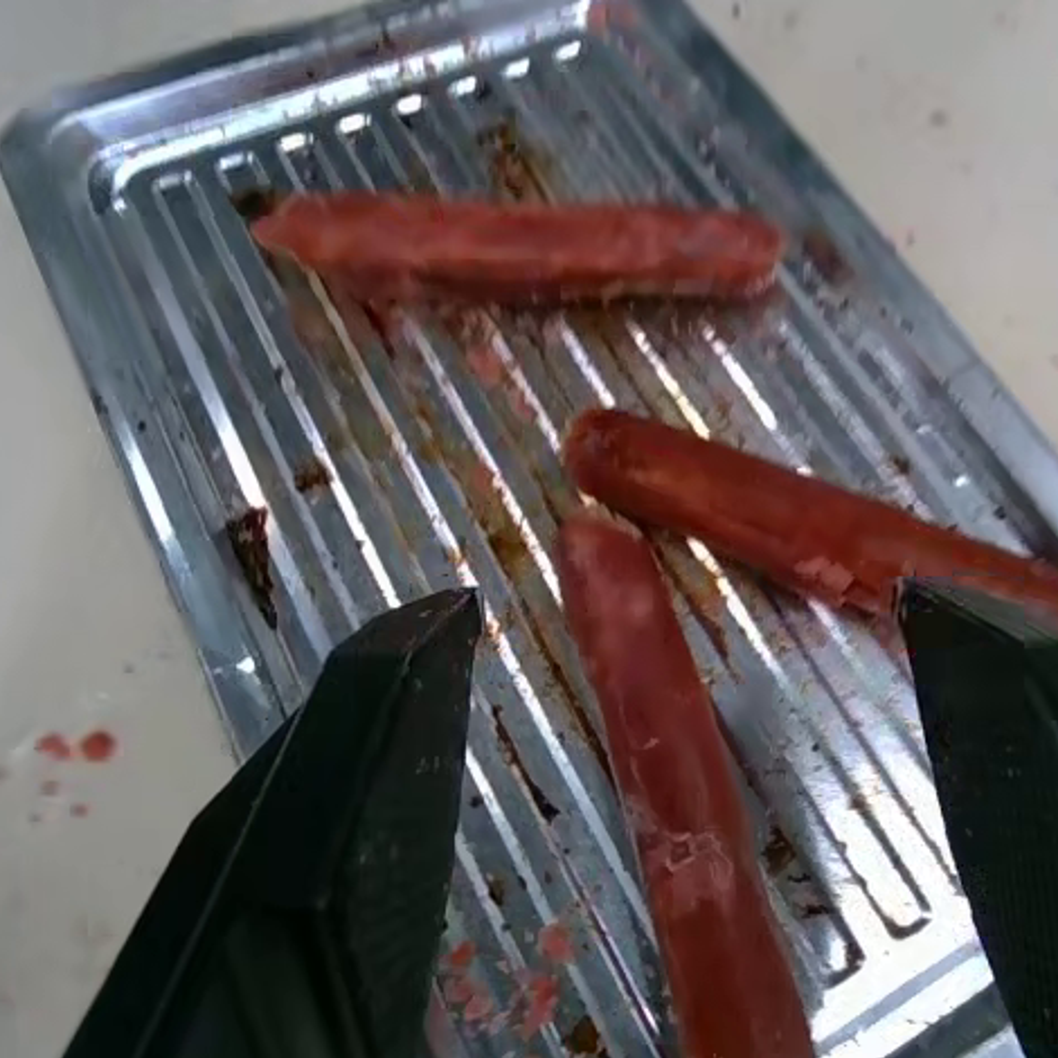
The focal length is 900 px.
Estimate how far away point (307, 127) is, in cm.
18.2
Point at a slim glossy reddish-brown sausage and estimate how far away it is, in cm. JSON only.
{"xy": [732, 984], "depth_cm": 12.0}
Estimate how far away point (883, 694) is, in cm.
14.6
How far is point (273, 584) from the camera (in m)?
0.14
